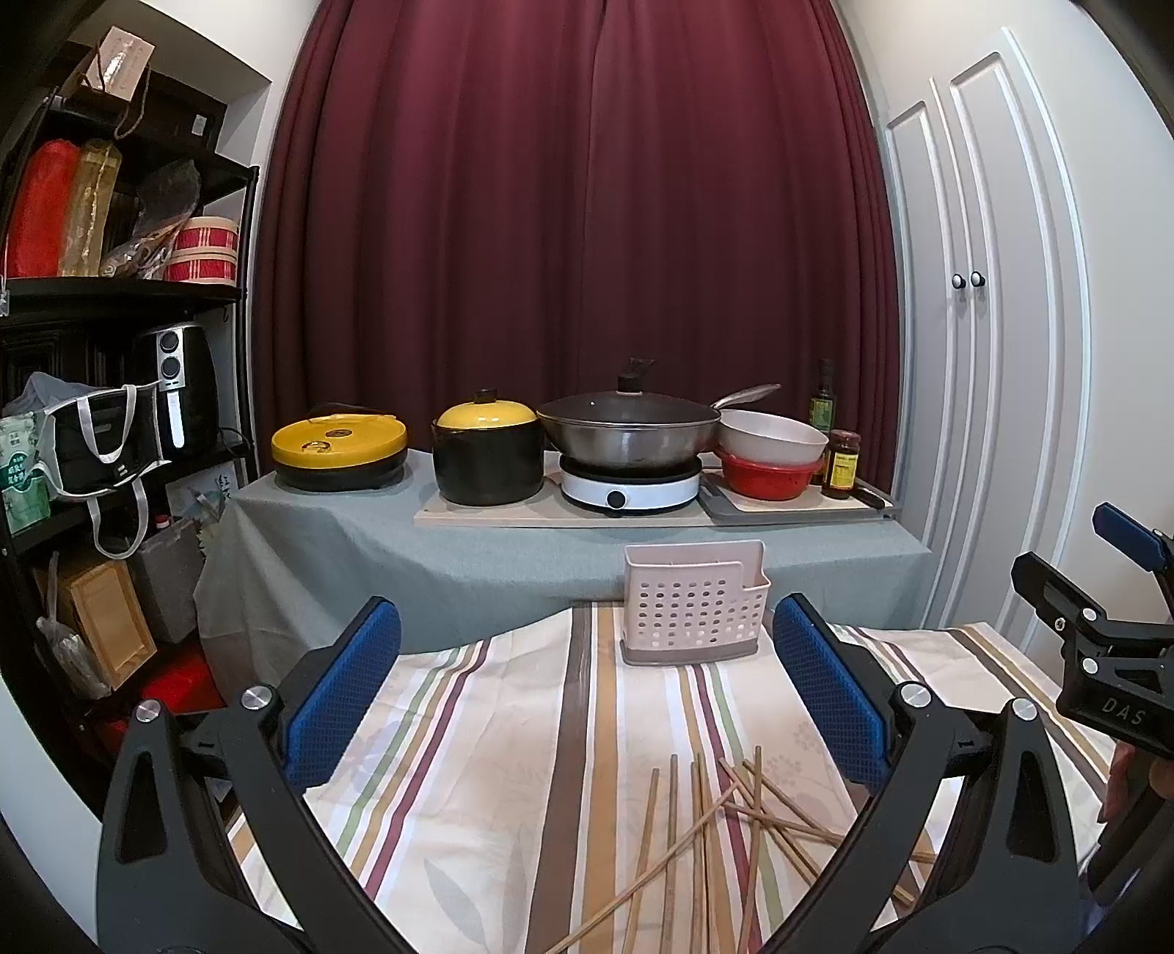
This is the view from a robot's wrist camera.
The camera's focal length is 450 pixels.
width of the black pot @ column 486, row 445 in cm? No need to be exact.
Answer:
~20 centimeters
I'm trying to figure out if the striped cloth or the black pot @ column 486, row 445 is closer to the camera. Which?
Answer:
The striped cloth
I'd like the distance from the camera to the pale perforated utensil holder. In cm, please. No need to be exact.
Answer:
~53 centimeters
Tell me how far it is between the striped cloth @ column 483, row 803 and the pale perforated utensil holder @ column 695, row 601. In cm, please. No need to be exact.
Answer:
~34 centimeters
